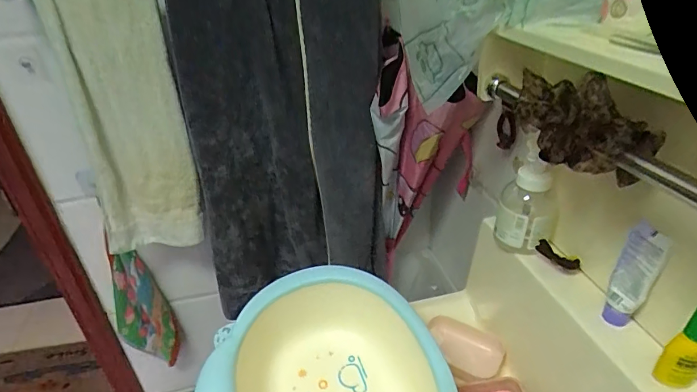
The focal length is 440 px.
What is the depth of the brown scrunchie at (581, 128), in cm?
40.1
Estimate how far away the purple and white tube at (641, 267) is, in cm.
46.0
